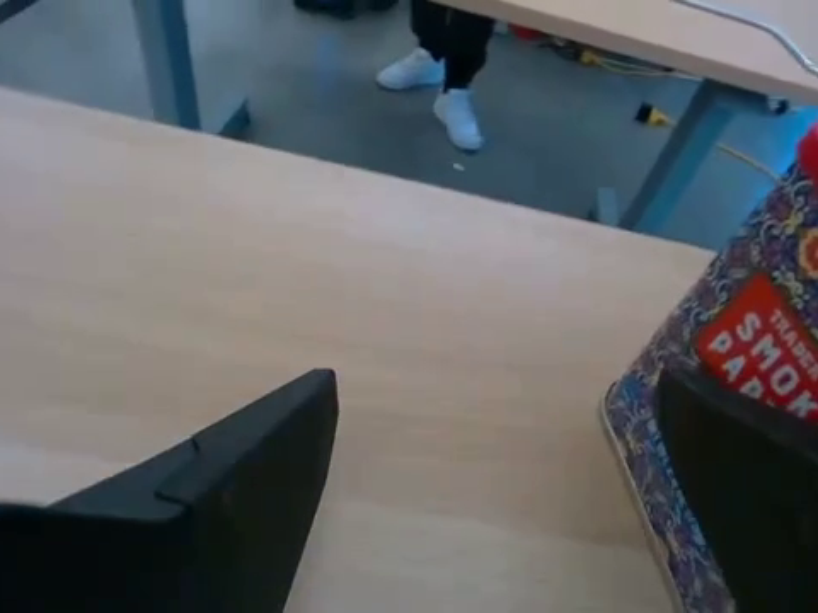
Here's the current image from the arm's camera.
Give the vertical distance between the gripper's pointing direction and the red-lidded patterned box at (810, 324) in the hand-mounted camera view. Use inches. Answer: up: 1.0 inches
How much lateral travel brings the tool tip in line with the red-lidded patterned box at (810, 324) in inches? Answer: right: 1.7 inches
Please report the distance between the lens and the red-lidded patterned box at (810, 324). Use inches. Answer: 3.2 inches
